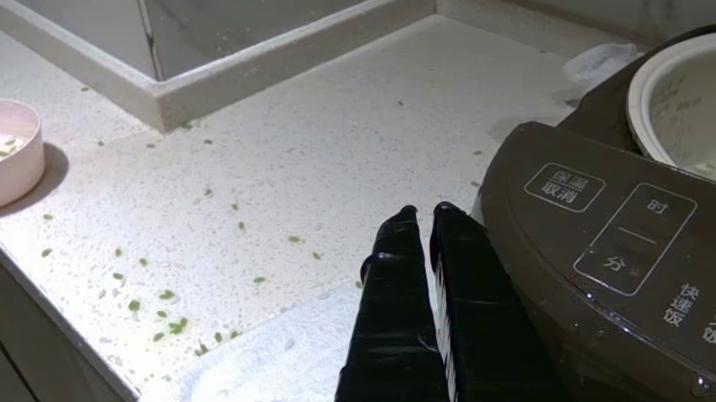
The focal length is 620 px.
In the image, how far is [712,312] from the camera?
159mm

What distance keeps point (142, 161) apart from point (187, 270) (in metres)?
0.15

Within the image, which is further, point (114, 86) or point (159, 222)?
point (114, 86)

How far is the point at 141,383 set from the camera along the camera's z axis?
0.37 m

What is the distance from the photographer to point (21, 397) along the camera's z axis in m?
0.64

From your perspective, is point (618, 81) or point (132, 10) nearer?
point (618, 81)

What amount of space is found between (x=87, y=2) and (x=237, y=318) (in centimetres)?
36.8

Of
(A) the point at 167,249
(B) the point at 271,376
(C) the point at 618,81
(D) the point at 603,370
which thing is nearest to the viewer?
(D) the point at 603,370

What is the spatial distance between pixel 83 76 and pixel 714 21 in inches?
24.99

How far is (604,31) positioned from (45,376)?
27.68 inches

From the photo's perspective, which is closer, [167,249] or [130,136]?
[167,249]

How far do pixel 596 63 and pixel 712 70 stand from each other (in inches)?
9.97

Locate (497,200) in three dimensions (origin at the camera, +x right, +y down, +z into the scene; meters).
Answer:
(0.048, 0.000, 0.208)

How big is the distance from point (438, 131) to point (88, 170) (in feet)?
1.03

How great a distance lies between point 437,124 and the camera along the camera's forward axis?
0.60m

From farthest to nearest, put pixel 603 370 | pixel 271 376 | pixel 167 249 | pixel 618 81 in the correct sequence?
pixel 167 249 > pixel 271 376 > pixel 618 81 > pixel 603 370

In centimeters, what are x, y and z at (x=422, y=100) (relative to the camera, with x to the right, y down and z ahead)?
(6.8, -10.2, 63.8)

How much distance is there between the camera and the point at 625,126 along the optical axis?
0.29 metres

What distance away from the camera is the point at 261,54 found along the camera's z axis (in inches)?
25.34

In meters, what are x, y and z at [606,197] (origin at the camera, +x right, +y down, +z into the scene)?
(0.081, -0.001, 0.197)

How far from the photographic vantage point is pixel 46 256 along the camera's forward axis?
1.524ft

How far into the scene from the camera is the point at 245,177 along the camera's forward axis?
53.6cm

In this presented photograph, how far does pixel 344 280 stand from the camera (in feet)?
1.42
